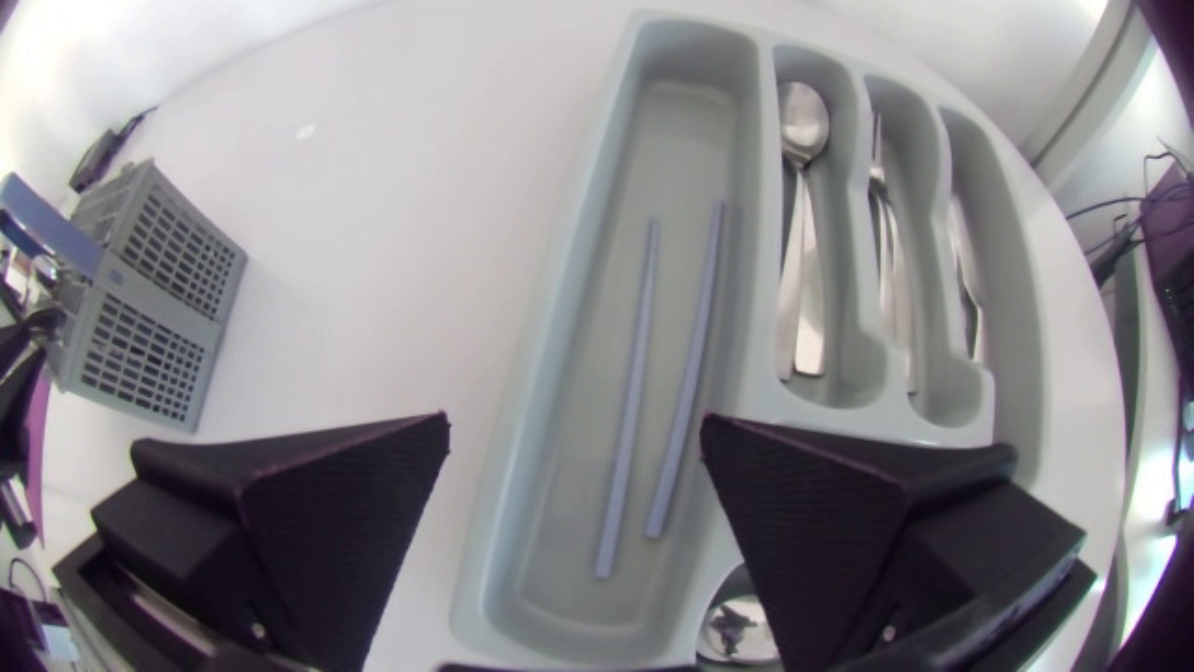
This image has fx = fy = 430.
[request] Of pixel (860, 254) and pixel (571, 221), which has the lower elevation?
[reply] pixel (860, 254)
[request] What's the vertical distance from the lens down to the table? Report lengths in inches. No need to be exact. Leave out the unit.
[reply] 8
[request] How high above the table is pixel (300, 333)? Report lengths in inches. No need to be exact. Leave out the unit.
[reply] 0
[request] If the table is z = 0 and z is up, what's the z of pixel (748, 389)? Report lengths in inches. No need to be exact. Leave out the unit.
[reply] 2
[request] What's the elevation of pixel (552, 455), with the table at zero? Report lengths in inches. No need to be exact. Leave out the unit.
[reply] 0
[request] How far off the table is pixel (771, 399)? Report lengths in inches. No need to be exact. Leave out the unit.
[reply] 2
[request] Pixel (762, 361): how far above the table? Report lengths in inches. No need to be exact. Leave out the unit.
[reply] 2
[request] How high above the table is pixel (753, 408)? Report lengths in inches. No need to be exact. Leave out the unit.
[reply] 2
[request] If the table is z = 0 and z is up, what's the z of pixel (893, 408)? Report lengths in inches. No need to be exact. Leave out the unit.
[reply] 2
